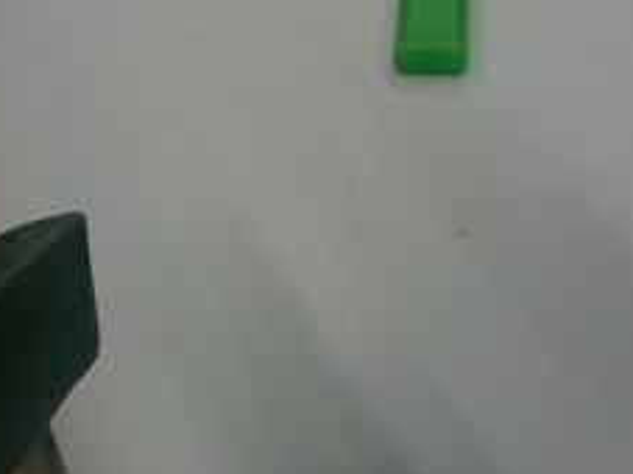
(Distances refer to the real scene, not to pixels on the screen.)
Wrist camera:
Euclidean distance point x=235, y=447 to point x=455, y=23	6 in
foreground pick, point x=98, y=12 vs point x=383, y=405	Point x=383, y=405
camera-to-point x=483, y=151 distance	7 in
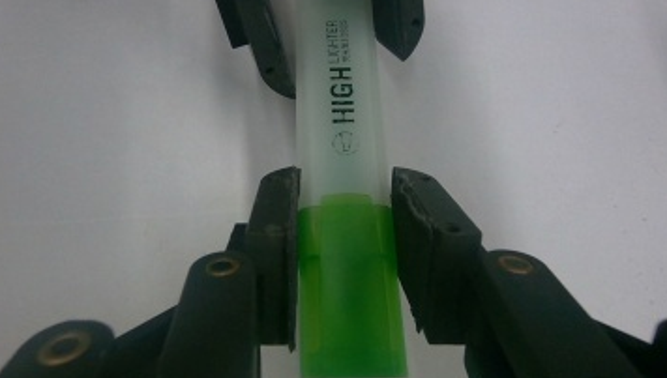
Euclidean distance point x=471, y=341 to point x=634, y=300	5 in
foreground pick, point x=4, y=90 vs point x=634, y=300	Point x=4, y=90
camera-to-point x=162, y=36 distance	6 in
